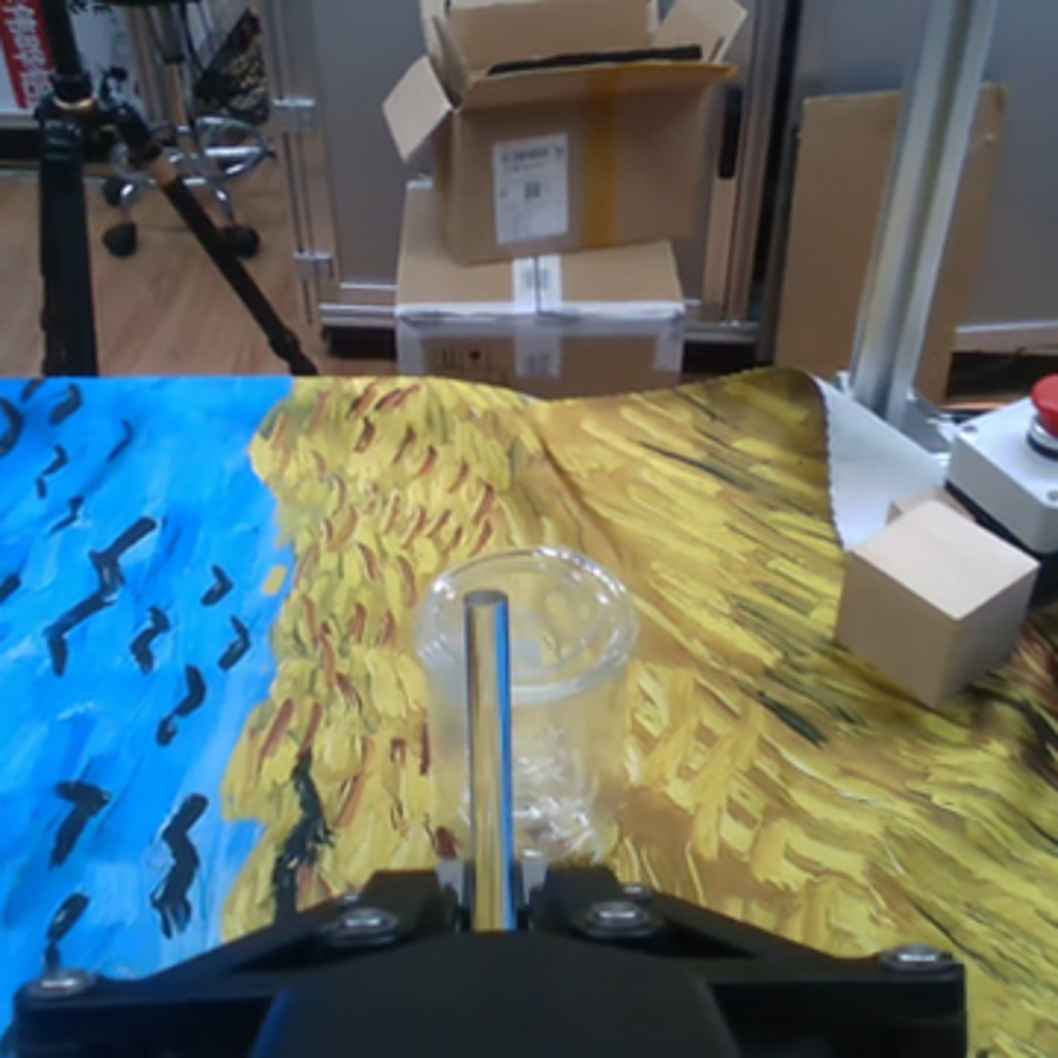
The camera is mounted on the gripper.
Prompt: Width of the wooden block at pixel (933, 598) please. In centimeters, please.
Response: 8.8

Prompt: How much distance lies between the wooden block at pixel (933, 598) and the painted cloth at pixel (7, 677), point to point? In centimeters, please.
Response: 42.2

